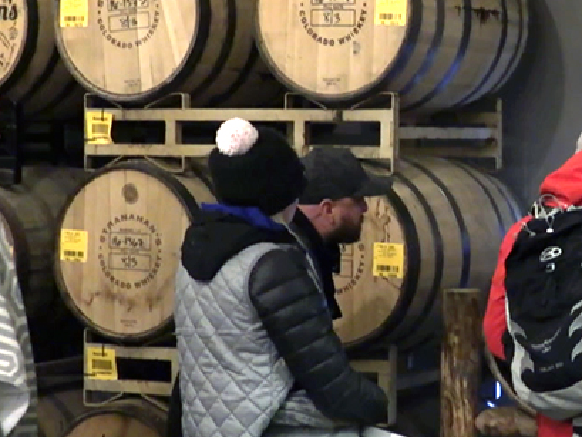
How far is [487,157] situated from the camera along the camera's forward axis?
11.7 m

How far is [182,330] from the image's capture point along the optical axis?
7.48m

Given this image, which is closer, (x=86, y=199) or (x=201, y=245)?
(x=201, y=245)

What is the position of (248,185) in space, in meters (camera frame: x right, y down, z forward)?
(-0.11, -0.08, 7.30)

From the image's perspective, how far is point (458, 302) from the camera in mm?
9195

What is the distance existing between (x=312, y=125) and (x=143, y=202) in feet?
3.24

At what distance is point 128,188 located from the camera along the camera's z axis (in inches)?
411

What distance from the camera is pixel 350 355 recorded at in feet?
33.3

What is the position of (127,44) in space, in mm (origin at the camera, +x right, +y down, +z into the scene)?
(-593, -630, 10496)

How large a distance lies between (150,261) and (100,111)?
70 centimetres

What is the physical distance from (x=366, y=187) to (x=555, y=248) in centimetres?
97

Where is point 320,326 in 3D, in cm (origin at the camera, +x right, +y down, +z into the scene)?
(7, 27, 718)

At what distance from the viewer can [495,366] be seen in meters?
8.63

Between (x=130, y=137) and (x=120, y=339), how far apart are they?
0.97m

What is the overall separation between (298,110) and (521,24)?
4.94 ft

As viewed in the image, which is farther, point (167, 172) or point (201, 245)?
point (167, 172)

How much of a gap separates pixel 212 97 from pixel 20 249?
944mm

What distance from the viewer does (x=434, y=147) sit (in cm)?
1167

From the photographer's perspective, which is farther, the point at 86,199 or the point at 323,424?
the point at 86,199

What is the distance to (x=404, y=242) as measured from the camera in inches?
379

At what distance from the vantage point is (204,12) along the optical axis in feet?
33.5
